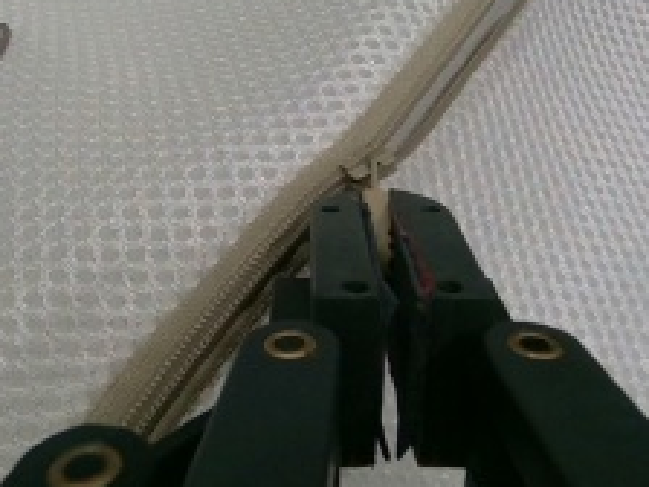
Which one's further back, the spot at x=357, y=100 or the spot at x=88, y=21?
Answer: the spot at x=88, y=21
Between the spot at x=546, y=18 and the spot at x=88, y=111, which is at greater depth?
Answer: the spot at x=546, y=18
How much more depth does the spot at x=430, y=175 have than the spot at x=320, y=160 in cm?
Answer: 2.7 cm
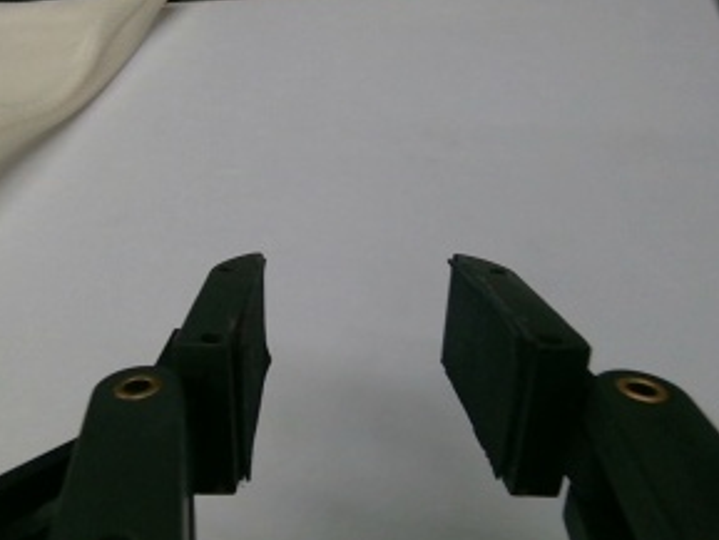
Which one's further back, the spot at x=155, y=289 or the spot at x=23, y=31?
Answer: the spot at x=23, y=31
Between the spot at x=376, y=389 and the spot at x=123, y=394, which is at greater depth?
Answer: the spot at x=376, y=389
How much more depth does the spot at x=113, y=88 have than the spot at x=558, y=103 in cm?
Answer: 4.2 cm
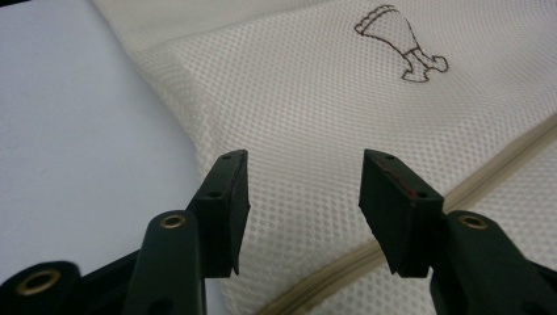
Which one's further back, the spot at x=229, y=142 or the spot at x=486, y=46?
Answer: the spot at x=486, y=46
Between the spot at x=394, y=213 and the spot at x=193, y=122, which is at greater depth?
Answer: the spot at x=193, y=122
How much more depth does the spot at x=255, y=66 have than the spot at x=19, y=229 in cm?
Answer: 5.1 cm
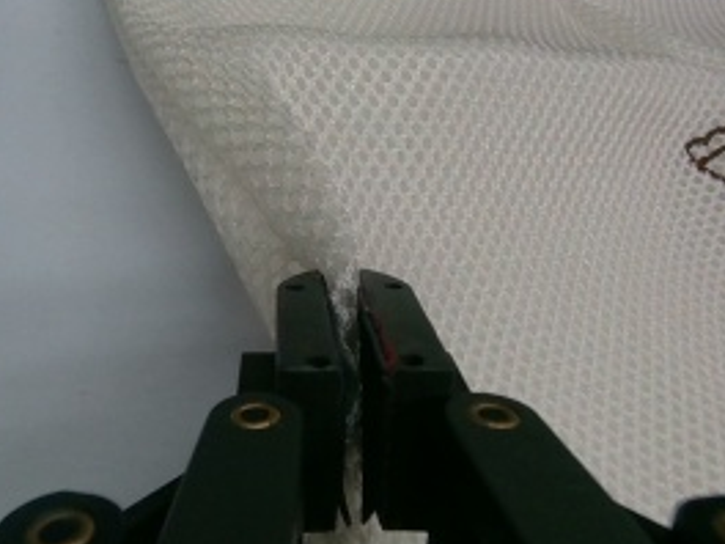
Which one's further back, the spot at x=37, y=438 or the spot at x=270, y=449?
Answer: the spot at x=37, y=438
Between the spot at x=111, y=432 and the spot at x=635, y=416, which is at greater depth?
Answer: the spot at x=635, y=416
